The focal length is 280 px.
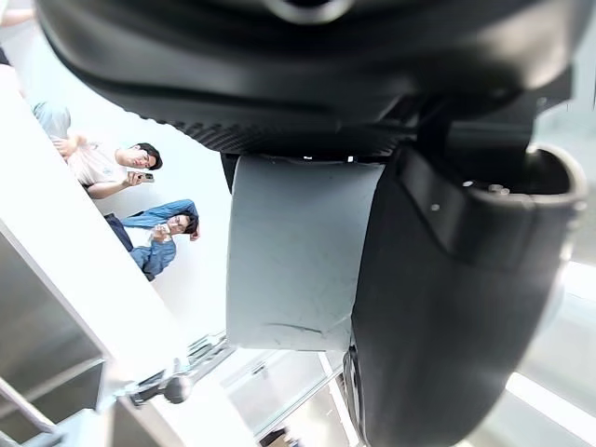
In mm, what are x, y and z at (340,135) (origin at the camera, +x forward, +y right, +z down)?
(63, 6, -23)

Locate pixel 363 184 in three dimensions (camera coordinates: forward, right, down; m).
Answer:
(0.080, 0.014, -0.015)

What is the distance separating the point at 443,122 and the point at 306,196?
0.134 feet

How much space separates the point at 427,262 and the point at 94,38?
0.193 feet

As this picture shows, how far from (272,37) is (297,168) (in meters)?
0.046

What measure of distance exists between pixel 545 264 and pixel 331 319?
0.053 meters

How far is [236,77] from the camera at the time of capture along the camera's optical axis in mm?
41

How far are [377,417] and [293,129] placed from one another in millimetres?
68

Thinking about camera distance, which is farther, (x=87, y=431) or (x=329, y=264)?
(x=87, y=431)

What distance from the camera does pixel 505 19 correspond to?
34mm

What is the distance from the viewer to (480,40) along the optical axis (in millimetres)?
36

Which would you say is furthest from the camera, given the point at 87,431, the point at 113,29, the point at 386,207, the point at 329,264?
the point at 87,431

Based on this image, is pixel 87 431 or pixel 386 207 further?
pixel 87 431

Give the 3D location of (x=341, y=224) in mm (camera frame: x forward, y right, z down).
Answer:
(77, 8, -4)

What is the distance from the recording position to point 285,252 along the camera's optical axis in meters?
0.079

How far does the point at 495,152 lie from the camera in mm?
46

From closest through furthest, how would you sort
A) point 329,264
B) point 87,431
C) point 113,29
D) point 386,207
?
point 113,29 < point 386,207 < point 329,264 < point 87,431

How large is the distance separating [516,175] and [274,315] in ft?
0.220

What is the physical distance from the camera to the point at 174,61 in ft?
0.129

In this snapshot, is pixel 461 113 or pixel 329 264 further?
pixel 329 264

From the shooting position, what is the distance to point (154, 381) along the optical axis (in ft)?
1.326

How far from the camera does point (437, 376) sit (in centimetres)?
5.2

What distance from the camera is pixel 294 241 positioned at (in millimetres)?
78
